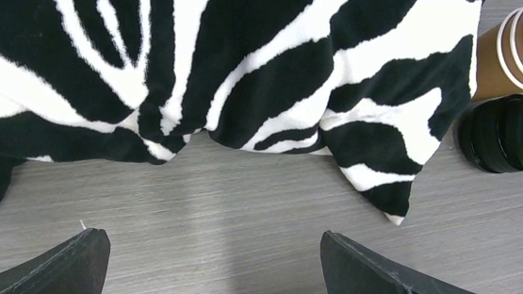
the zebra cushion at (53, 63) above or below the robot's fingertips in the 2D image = Above.
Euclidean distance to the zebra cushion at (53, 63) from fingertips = 16.3 cm.
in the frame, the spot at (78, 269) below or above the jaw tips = Below.
